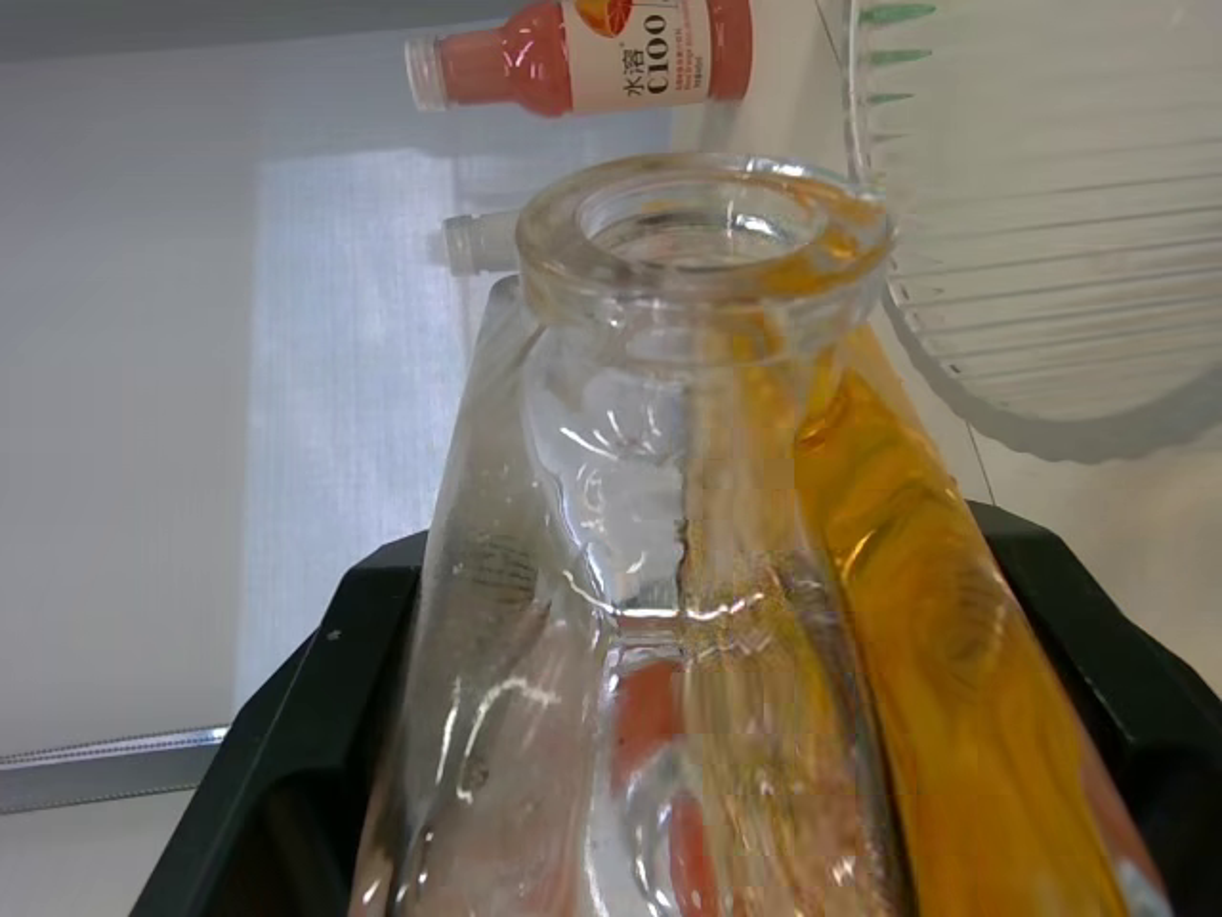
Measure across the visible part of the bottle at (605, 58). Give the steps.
Physical size ≈ 20.0 cm
Edges: (407, 58), (751, 58)
Apparent size = 751 − 407 = 344 px
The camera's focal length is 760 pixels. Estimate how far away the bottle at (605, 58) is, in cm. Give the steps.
Distance from the camera = focal length × physical size ÷ apparent size = 760 × 20.0 ÷ 344 = 44.2 cm
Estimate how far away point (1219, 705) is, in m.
0.066
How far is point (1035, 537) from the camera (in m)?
0.074
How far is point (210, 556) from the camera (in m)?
0.591
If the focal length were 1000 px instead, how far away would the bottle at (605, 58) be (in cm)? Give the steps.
Distance from the camera = focal length × physical size ÷ apparent size = 1000 × 20.0 ÷ 344 = 58.1 cm
